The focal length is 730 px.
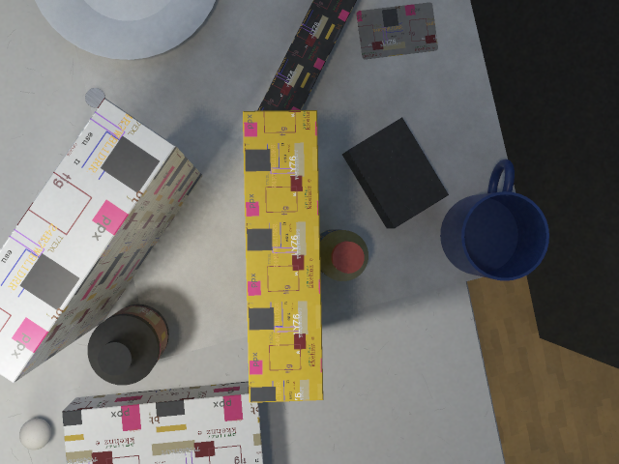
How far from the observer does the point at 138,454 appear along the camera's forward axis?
2.422 ft

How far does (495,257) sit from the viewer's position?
82.4 centimetres

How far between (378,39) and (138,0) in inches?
10.44

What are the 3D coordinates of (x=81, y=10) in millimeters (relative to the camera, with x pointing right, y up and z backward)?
(-244, 238, -779)

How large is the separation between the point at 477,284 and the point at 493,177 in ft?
2.688

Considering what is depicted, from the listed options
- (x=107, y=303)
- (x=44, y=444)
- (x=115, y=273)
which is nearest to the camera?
(x=115, y=273)

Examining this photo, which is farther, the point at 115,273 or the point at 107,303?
the point at 107,303

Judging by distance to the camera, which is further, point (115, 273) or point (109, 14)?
point (109, 14)

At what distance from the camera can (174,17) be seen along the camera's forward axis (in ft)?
2.574

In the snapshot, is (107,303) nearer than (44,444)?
Yes

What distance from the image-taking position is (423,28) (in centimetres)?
81.8

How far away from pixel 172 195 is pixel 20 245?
7.49 inches

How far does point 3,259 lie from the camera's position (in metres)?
0.483

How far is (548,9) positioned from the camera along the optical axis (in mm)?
1228

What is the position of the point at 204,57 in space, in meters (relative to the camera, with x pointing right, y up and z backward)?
(-0.115, 0.191, -0.798)

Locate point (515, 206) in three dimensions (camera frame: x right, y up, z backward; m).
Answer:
(0.222, 0.028, -0.794)

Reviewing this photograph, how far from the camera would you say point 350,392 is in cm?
81.8

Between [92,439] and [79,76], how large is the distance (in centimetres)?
38.3

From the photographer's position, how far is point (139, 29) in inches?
30.84

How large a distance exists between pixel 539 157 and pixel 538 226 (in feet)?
2.203

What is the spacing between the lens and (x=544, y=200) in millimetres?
1417

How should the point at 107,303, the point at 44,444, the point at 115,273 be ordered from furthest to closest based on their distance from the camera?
1. the point at 44,444
2. the point at 107,303
3. the point at 115,273

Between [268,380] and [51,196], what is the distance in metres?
0.193
